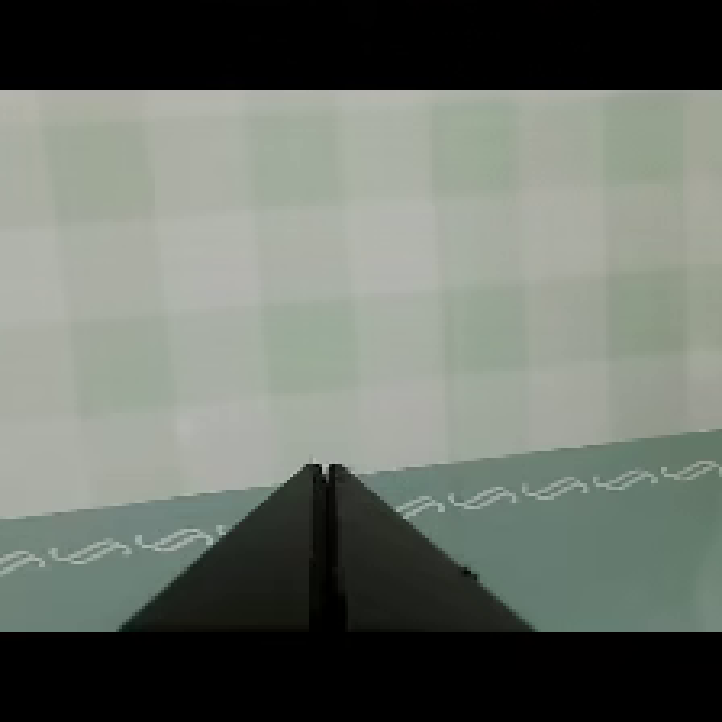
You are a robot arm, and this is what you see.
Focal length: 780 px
the surface at (x=639, y=523) distance to camera: 36 cm
distance between the surface at (x=420, y=465) and the surface at (x=446, y=217): 11 cm
estimated depth of the surface at (x=420, y=465): 34 cm
depth at the surface at (x=417, y=307): 34 cm
real distance the surface at (x=346, y=130) to the surface at (x=417, y=307): 8 cm
estimated 3D distance, the surface at (x=675, y=162) to the surface at (x=639, y=523): 17 cm
